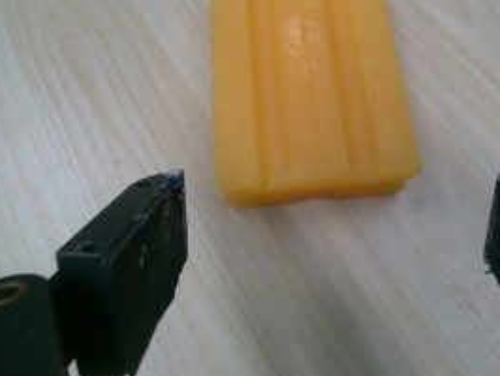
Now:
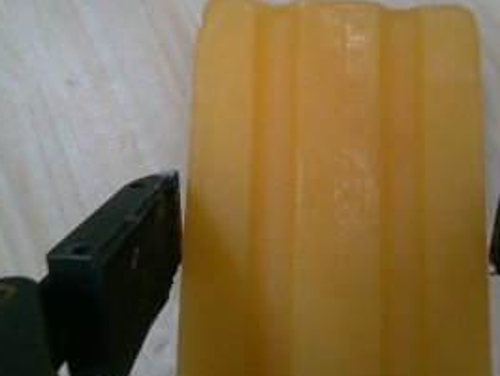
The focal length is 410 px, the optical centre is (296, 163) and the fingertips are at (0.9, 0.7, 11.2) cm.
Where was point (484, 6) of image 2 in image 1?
out of view
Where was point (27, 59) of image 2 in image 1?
[87, 12]
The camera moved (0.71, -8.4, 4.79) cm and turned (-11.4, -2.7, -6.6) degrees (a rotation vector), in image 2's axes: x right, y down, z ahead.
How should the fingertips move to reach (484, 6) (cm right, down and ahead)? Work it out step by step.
In image 1: out of view, so can't triangulate
Depth by eye ≈ 13.4 cm
Right of the camera = (x − centre x) × depth ÷ focal length = (484 − 296) × 13.4 ÷ 410 = 6.1 cm
Down from the camera = (y − centre y) × depth ÷ focal length = (6 − 163) × 13.4 ÷ 410 = -5.1 cm
Offset = (right, down, depth) − fingertips = (6.1, -5.1, 13.4) − (0.9, 0.7, 11.2) = (5.2, -5.8, 2.2) cm
Would the fingertips close on that exact spot? no
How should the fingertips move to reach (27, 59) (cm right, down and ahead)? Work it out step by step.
In image 1: (87, 12)
Lens distortion: small
Corrected for the turn = (87, 12) rotated by (11.4, 2.7, 6.6) degrees = (115, -109)
Disparity in y = -109 − 59 = -168 px
Pixels from centre = -109 − 163 = -272 px
Depth = (focal length × move down − pixels from centre × move ahead) ÷ disparity = (410 × (-8.4) − (-272) × 4.79) ÷ (-168) = (-3444 − (-1302.88)) ÷ (-168) = -2141.12 ÷ (-168) = 12.7 cm
Right of the camera = (x − centre x) × depth ÷ focal length = (27 − 296) × 12.7 ÷ 410 = -8.3 cm
Down from the camera = (y − centre y) × depth ÷ focal length = (59 − 163) × 12.7 ÷ 410 = -3.2 cm
Offset = (right, down, depth) − fingertips = (-8.3, -3.2, 12.7) − (0.9, 0.7, 11.2) = (-9.2, -3.9, 1.5) cm
Would the fingertips close on that exact spot? no
